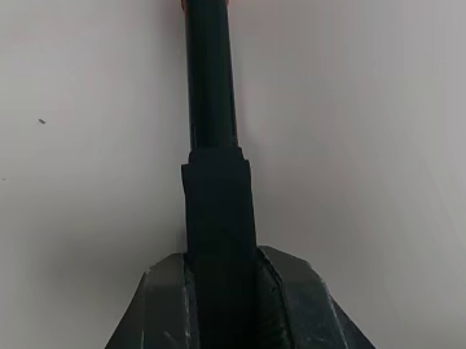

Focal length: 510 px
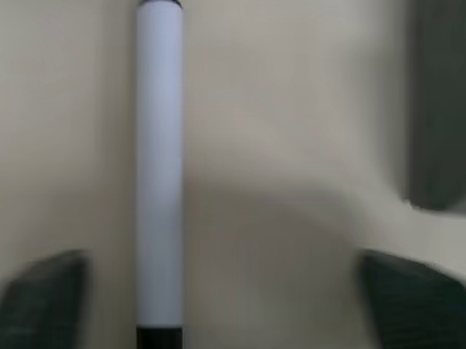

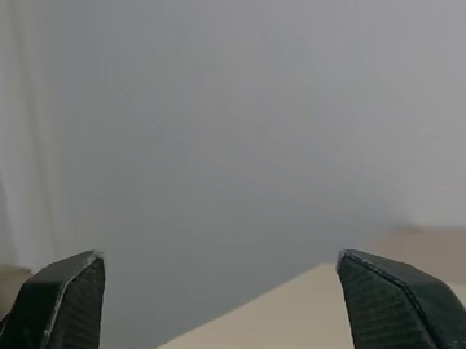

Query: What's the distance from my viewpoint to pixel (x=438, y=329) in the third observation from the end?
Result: Roughly 10.3 centimetres.
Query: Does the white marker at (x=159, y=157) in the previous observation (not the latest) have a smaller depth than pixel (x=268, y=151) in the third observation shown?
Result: Yes.
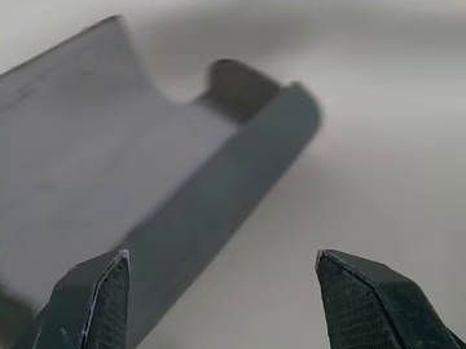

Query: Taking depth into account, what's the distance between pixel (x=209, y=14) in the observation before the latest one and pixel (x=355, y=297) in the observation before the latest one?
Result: Roughly 83.4 centimetres.
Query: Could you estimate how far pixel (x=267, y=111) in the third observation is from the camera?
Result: Roughly 84.3 centimetres.
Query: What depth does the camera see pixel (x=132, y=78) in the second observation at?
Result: Roughly 10.5 centimetres.
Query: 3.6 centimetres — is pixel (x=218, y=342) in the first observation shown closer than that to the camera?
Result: No.
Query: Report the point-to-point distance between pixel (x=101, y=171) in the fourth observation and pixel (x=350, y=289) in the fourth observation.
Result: Roughly 14.2 centimetres.
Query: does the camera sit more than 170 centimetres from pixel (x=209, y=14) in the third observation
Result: No.
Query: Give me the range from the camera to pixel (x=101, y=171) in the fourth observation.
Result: Roughly 20.8 centimetres.
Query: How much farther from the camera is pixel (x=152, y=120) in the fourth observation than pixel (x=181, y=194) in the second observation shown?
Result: 13.9 centimetres.
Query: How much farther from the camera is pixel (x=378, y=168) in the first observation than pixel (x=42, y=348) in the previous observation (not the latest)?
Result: 4.8 centimetres.
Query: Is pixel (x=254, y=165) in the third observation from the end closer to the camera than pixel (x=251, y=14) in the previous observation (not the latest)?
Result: Yes.
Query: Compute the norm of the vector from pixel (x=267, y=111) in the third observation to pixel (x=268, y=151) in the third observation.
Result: Roughly 6.4 centimetres.
